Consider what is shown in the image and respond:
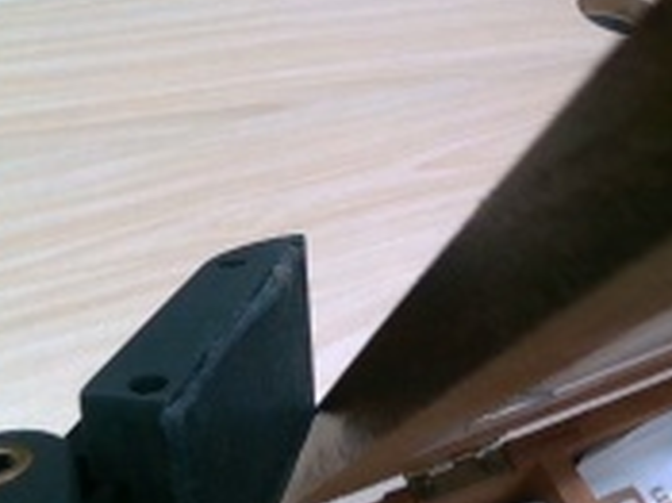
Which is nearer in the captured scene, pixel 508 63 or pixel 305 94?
pixel 305 94

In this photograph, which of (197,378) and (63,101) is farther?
(63,101)

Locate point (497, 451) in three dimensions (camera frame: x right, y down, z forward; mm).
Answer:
(38, 47, 193)

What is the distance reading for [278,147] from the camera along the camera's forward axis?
348mm

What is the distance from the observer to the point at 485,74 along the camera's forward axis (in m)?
0.394

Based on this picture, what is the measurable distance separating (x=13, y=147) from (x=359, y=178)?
12.7cm

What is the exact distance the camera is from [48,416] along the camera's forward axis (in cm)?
25.9

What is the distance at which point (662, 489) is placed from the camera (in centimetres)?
20.2

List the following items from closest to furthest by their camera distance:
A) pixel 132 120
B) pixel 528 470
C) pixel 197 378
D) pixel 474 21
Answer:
pixel 197 378 < pixel 528 470 < pixel 132 120 < pixel 474 21

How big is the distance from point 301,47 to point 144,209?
124mm

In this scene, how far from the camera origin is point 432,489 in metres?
0.187

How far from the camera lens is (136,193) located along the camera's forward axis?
0.325 m

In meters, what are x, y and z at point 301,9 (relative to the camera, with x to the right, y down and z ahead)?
(-0.015, -0.119, 0.422)

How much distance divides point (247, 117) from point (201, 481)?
29.7 cm

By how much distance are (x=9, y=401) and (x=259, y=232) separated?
3.80 inches

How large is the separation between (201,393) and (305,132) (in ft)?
0.942

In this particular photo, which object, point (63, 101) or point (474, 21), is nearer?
point (63, 101)

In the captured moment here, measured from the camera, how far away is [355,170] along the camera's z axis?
339 millimetres

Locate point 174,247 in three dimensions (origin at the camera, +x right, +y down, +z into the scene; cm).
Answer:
(-5.4, -0.1, 30.7)

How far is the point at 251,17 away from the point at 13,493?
0.370 m

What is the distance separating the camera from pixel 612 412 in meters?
0.200

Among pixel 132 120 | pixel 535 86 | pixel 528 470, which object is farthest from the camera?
pixel 535 86

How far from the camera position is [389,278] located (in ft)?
0.980
